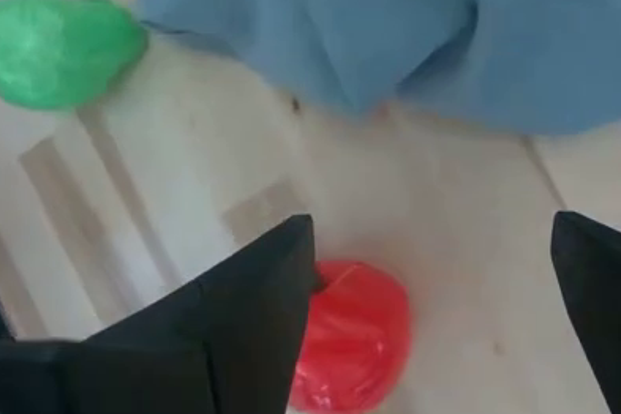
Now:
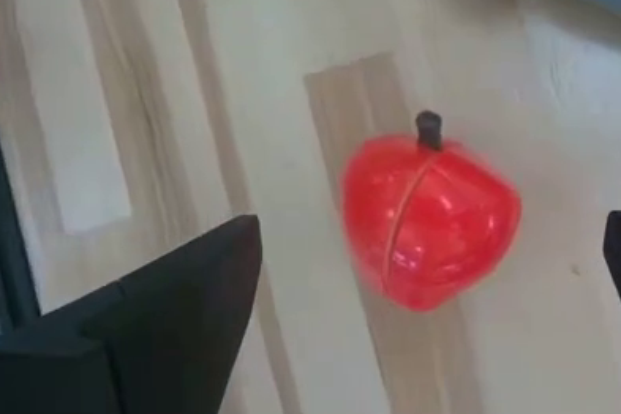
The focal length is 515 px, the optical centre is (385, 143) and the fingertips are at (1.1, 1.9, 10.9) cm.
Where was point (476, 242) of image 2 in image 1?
[375, 360]
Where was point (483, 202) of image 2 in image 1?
[369, 333]
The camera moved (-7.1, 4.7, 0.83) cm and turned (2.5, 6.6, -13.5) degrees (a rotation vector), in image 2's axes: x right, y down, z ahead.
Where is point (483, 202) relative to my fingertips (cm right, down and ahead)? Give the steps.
Same point in image 1: (369, 333)
Lens distortion: small
With the camera's turn undone = (369, 333) rotated by (-2.5, -6.6, 13.5) degrees = (261, 346)
Parallax in x = 261 - 483 = -222 px
Pixels from centre = 261 - 385 = -124 px
Depth = (focal length * move right - pixels from centre * move ahead) / parallax = (515 * (-7.1) - (-124) * 0.83) / (-222) = (-3656.5 - (-102.92)) / (-222) = -3553.58 / (-222) = 16.0 cm
Right of the camera = (x - centre x) * depth / focal length = (483 - 385) * 16.0 / 515 = 3.0 cm
Down from the camera = (y - centre y) * depth / focal length = (202 - 143) * 16.0 / 515 = 1.8 cm
From the fingertips = (right, down, depth) - fingertips = (3.0, 1.8, 16.0) - (1.1, 1.9, 10.9) = (1.9, -0.1, 5.1) cm
Between the fingers? no
